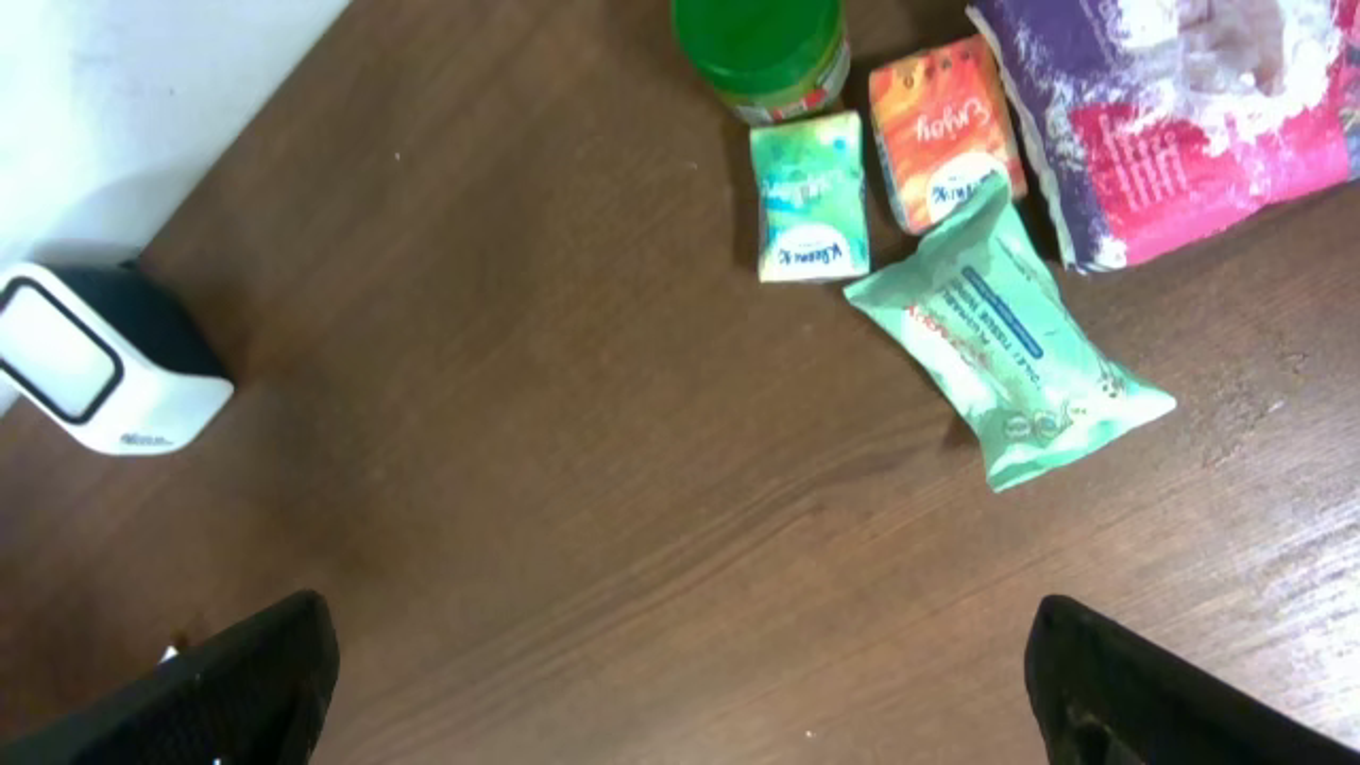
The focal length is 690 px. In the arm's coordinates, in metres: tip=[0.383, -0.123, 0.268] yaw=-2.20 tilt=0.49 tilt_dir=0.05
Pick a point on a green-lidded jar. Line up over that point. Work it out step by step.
Green-lidded jar: at (768, 49)
Going straight down, the gripper lands at: (845, 421)
Gap right in the image: about -0.024 m
Gap up in the image: about 0.156 m
Image right, in the arm's axes = (cos(yaw), sin(yaw)) = (cos(-2.20), sin(-2.20)) = (-0.589, -0.808)
Image up, in the arm's axes = (-sin(yaw), cos(yaw)) = (0.808, -0.589)
Move = gap right * image right + gap up * image up = -0.024 * (-0.589, -0.808) + 0.156 * (0.808, -0.589) = (0.140, -0.072) m
Target = tip + move = (0.383, -0.123) + (0.140, -0.072) = (0.523, -0.195) m
Distance to move = sqrt(0.140^2 + (-0.072)^2) = 0.157 m
Already lined up (within 0.02 m)? 0.157 >= 0.02, so no
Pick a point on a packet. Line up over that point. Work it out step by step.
Packet: at (965, 300)
Going straight down, the gripper lands at: (845, 421)
Gap right in the image: about 0.053 m
Gap up in the image: about 0.058 m
Image right, in the arm's axes = (cos(yaw), sin(yaw)) = (cos(-2.20), sin(-2.20)) = (-0.589, -0.808)
Image up, in the arm's axes = (-sin(yaw), cos(yaw)) = (0.808, -0.589)
Move = gap right * image right + gap up * image up = 0.053 * (-0.589, -0.808) + 0.058 * (0.808, -0.589) = (0.016, -0.077) m
Target = tip + move = (0.383, -0.123) + (0.016, -0.077) = (0.399, -0.200) m
Distance to move = sqrt(0.016^2 + (-0.077)^2) = 0.079 m
Already lined up (within 0.02 m)? 0.079 >= 0.02, so no
